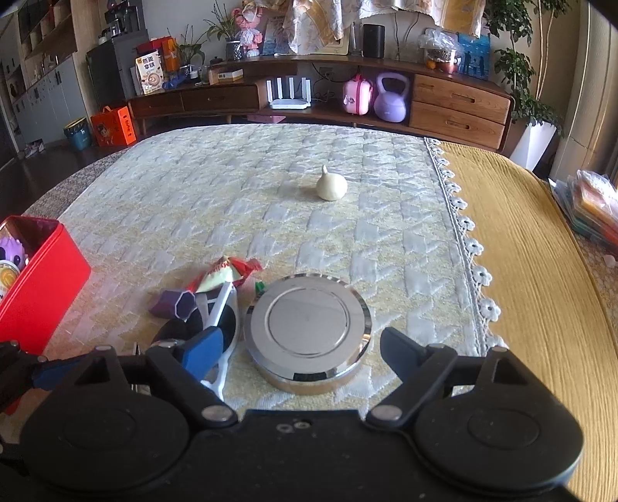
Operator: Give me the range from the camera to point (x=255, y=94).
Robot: 1430 mm
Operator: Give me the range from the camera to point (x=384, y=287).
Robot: 209 mm
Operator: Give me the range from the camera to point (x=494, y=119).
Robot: 1050 mm
